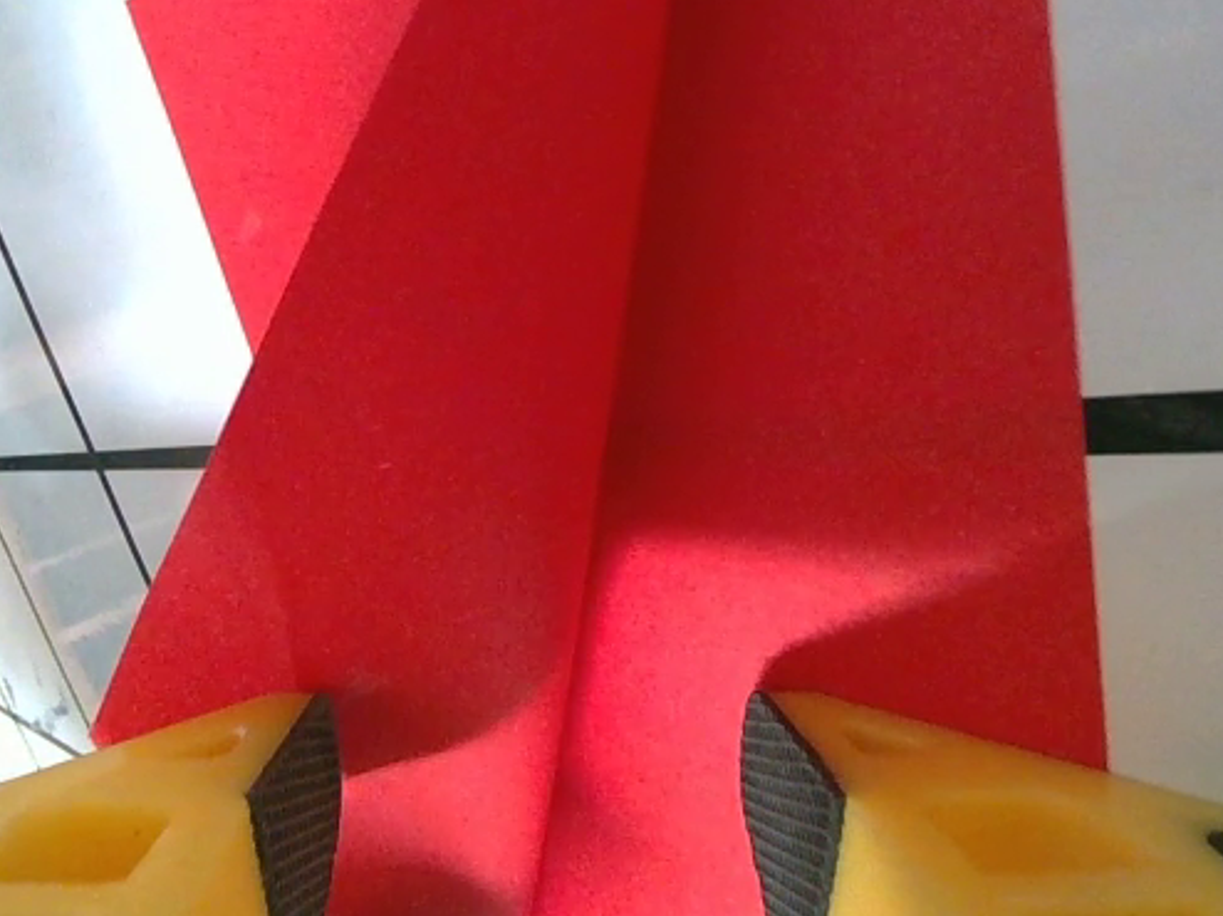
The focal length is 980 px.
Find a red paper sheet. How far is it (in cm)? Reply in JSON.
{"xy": [833, 503], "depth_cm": 7.6}
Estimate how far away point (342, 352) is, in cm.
8.6
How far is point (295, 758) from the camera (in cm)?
8.1
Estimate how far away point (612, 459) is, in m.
0.088
